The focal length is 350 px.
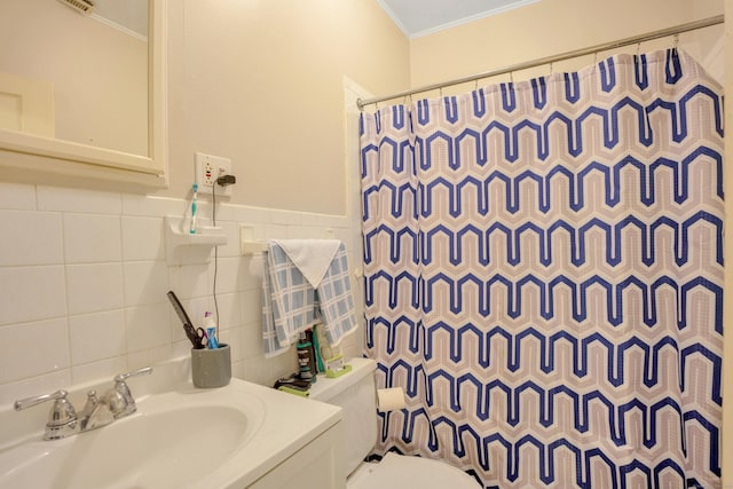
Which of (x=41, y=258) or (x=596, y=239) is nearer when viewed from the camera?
(x=41, y=258)

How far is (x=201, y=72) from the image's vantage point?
3.10ft

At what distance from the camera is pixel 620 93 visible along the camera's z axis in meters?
1.23

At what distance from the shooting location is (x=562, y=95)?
4.33ft

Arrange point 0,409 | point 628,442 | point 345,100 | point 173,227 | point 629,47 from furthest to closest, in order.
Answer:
point 629,47 → point 345,100 → point 628,442 → point 173,227 → point 0,409

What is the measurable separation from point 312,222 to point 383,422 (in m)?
0.97

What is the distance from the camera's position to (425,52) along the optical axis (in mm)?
2242

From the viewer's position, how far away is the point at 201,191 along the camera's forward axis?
93 centimetres

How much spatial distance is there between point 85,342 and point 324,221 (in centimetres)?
85

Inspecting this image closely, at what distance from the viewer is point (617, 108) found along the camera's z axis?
1235mm

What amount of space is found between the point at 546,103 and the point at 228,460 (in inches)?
58.8

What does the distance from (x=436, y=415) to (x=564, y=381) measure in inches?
20.8

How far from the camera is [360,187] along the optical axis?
168 centimetres

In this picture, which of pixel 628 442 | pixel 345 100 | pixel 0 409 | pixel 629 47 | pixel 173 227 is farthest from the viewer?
pixel 629 47

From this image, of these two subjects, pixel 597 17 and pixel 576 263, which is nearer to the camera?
pixel 576 263

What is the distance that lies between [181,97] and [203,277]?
467 millimetres

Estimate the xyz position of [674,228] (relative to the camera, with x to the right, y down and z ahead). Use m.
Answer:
(1.03, -0.05, 1.17)

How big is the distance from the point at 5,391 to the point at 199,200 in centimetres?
53

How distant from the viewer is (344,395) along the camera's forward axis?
48.5 inches

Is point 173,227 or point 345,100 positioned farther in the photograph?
point 345,100

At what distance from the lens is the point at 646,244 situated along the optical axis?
121 cm

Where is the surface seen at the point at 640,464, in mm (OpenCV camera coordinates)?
(952, 763, 1214)

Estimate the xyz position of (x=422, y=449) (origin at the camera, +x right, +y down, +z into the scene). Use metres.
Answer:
(0.24, 0.90, 1.53)
